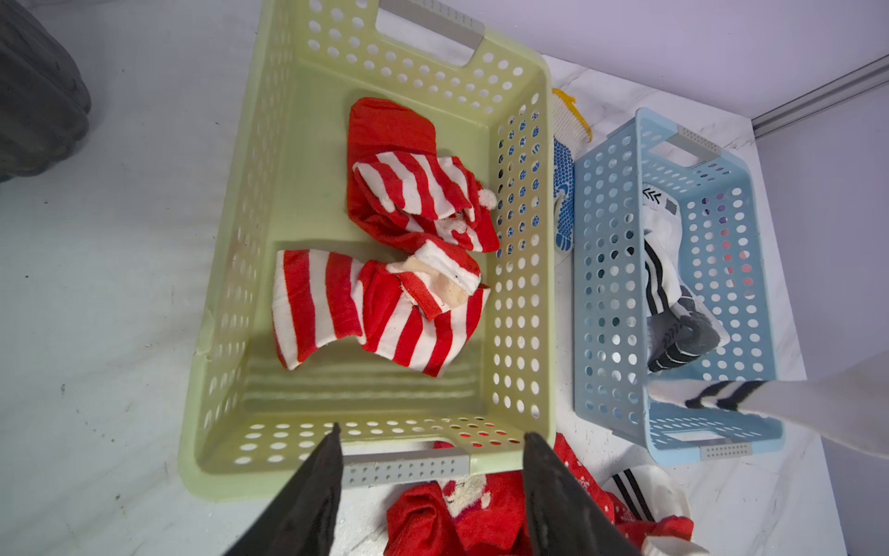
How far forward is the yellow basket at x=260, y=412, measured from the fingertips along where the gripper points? 0.091 m
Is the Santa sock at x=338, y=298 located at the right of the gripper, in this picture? no
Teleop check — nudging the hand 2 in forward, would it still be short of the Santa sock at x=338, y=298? yes
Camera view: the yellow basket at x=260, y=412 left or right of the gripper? left
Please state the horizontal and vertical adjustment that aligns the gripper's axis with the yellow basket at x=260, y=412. left: 0.123 m; down: 0.091 m
